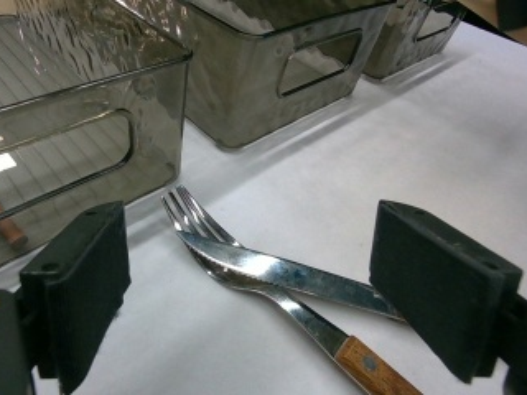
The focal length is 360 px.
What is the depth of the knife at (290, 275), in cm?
17.3
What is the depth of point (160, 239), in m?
0.180
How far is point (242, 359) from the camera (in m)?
0.146
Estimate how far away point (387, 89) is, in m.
0.322
